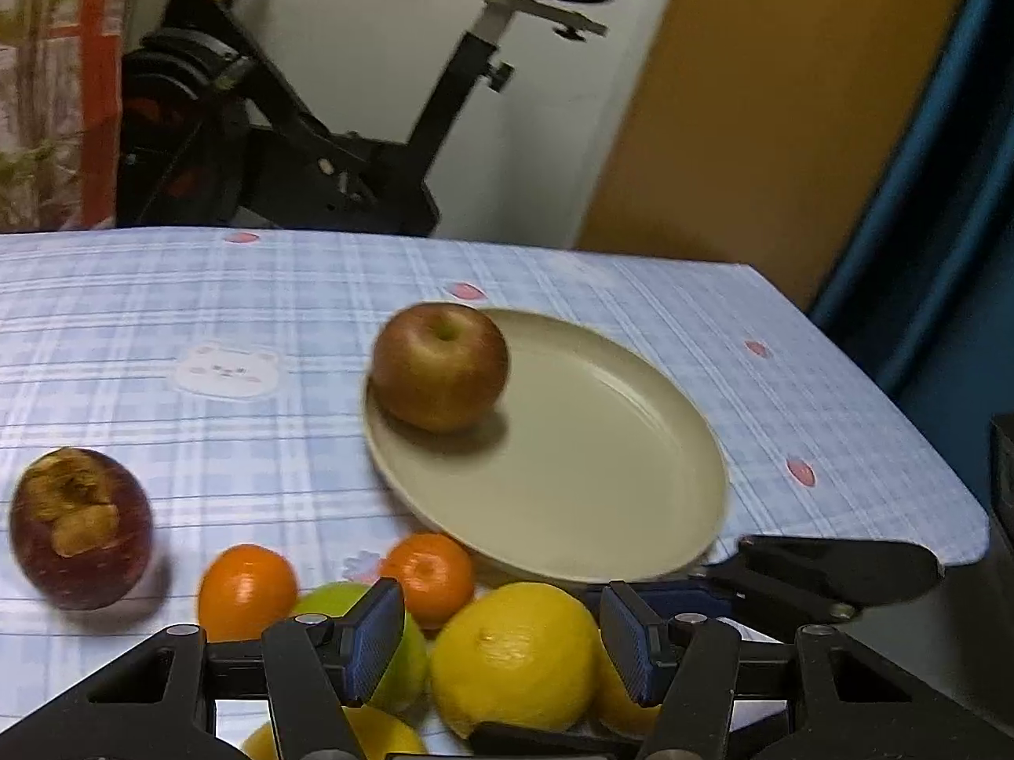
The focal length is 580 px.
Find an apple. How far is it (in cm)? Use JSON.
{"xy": [439, 365], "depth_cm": 25.0}
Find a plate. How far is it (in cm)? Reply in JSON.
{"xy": [629, 489], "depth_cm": 29.8}
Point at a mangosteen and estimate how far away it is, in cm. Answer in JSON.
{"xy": [80, 528], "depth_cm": 14.7}
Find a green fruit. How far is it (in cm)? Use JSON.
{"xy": [410, 668], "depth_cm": 16.9}
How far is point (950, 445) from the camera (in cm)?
51.1
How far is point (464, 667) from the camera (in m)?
0.167
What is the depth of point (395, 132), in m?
1.143
